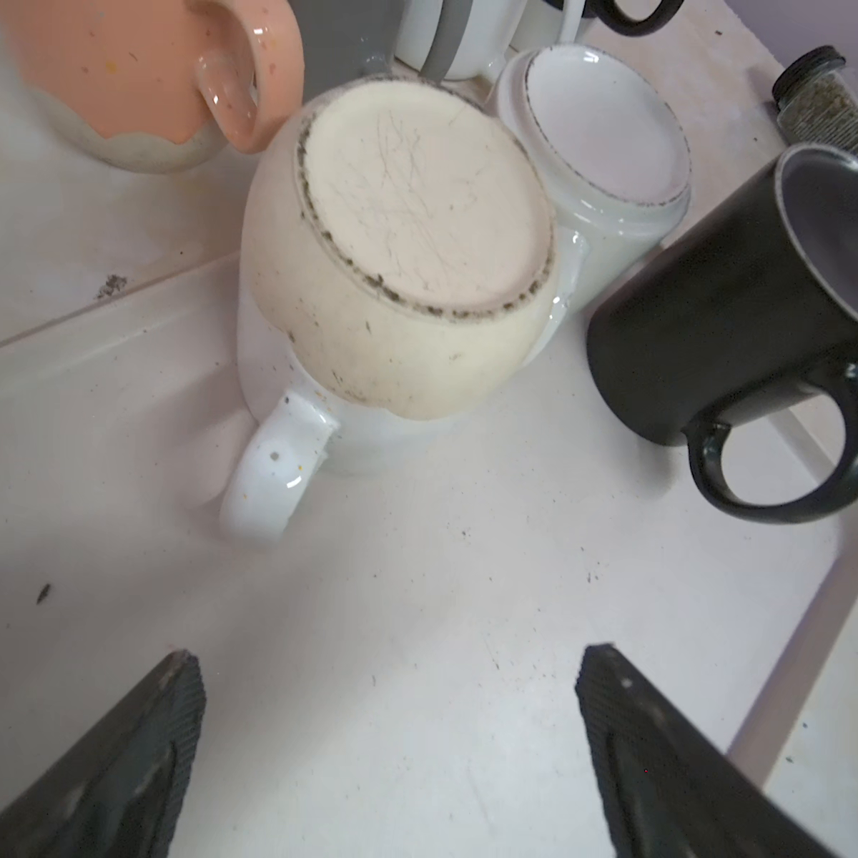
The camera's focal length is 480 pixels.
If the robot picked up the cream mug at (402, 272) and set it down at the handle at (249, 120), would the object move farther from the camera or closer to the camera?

farther

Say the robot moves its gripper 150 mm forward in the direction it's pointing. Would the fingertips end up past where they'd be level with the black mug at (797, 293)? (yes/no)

yes

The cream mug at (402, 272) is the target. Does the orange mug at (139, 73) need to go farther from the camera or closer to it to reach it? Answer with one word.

closer

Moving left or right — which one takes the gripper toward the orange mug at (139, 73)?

left

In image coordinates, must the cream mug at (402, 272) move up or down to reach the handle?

up

